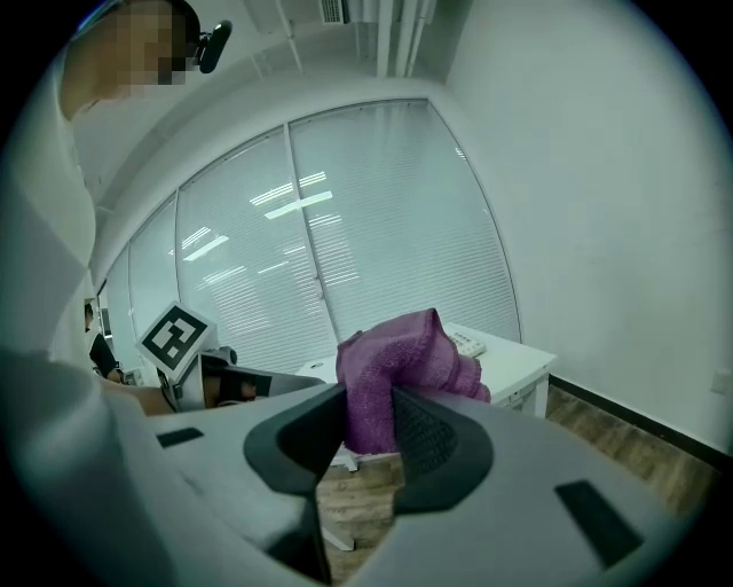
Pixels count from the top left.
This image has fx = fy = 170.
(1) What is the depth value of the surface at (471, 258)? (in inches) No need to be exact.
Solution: 35
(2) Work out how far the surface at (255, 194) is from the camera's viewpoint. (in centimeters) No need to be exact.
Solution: 90
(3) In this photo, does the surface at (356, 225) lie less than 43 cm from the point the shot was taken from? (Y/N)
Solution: N
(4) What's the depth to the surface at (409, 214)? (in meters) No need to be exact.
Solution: 0.90
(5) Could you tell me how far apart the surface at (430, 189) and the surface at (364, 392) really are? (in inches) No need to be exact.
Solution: 43
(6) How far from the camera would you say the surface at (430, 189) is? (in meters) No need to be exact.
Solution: 0.89
